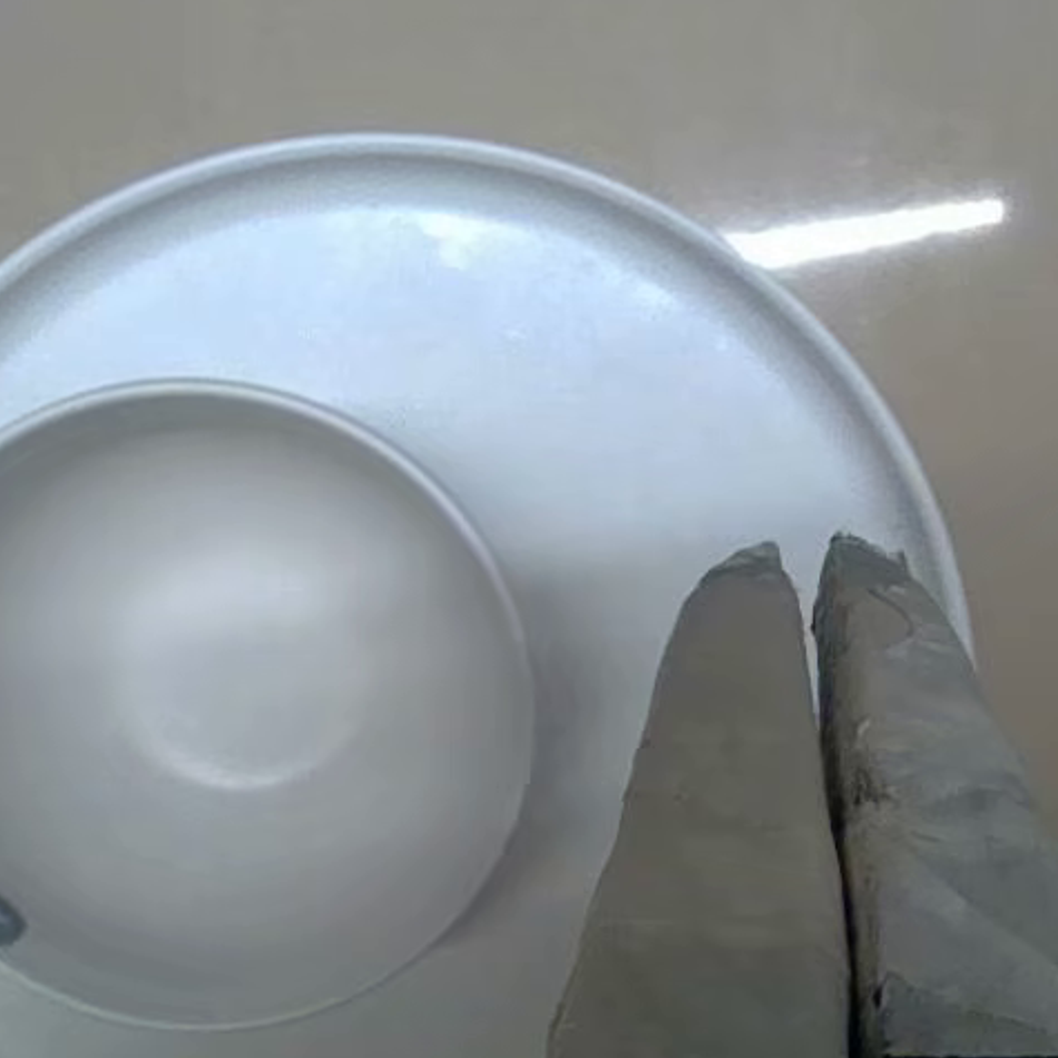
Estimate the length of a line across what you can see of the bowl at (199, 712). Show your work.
Real size ≈ 11.6 cm
Edges: (199, 388), (199, 1025)
Apparent size = 1025 - 388 = 637 px
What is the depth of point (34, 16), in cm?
29.8
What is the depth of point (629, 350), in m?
0.317
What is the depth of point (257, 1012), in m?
0.268
